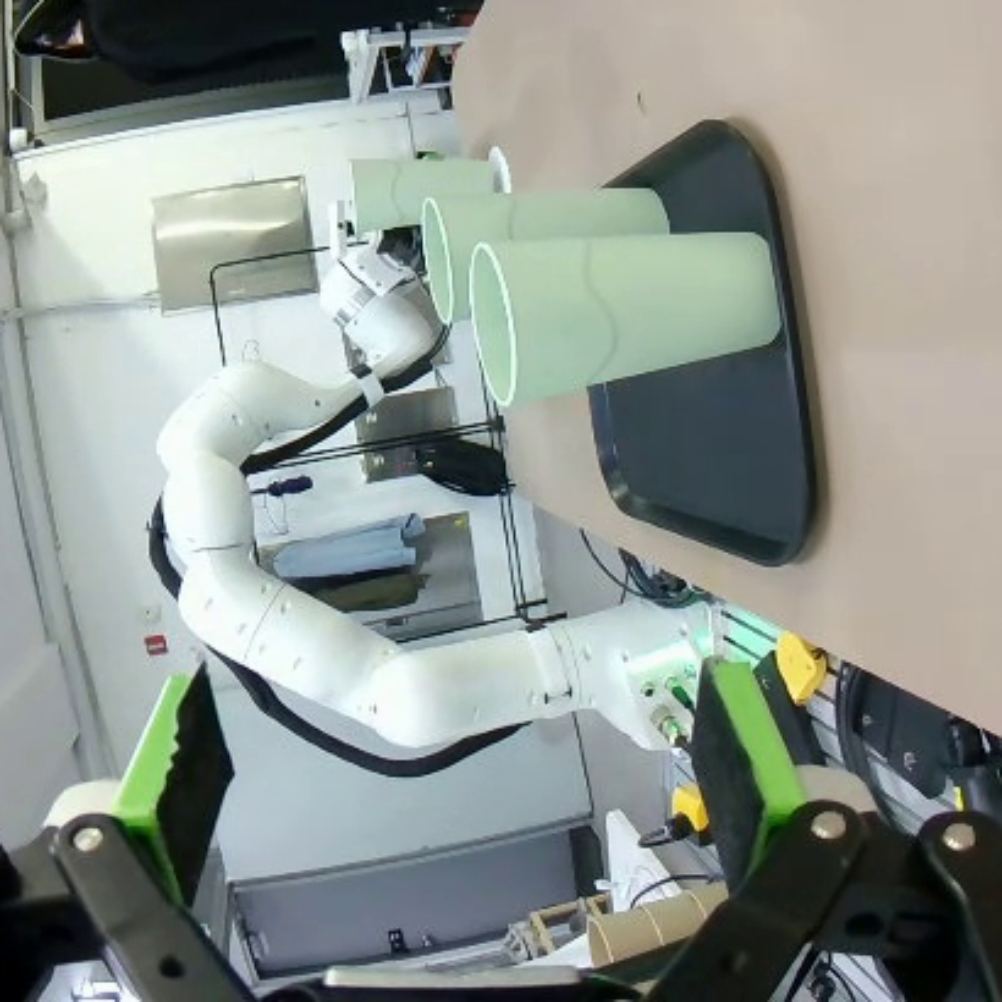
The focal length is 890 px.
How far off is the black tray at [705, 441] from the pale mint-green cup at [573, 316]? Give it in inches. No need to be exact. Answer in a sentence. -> As the crow flies, the pale mint-green cup at [573, 316] to the black tray at [705, 441] is 8 inches.
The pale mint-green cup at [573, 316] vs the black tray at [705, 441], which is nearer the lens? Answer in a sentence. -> Of the pale mint-green cup at [573, 316] and the black tray at [705, 441], nearest the camera position is the pale mint-green cup.
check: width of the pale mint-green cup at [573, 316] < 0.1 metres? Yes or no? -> yes
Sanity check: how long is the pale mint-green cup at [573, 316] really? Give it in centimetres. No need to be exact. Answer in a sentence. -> Along its longest axis, the pale mint-green cup at [573, 316] measures 17 centimetres.
